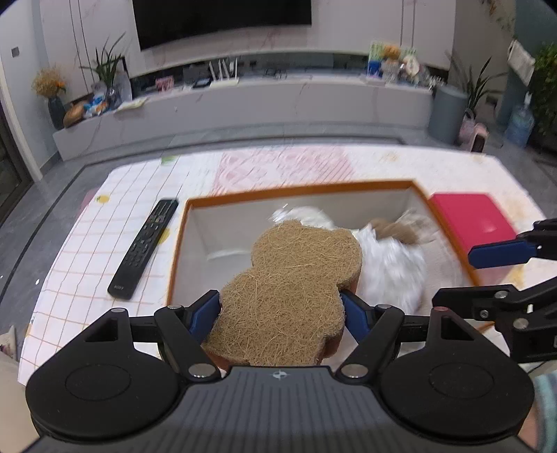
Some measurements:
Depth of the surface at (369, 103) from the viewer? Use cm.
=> 152.0 centimeters.
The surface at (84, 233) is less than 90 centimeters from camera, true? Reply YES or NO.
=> YES.
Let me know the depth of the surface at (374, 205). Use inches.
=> Estimated at 12.8 inches.
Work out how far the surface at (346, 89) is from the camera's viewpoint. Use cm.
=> 146.1 centimeters or so.
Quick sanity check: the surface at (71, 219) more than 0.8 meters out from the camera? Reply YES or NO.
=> YES.
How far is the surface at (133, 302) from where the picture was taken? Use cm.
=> It's about 32.9 centimeters away.
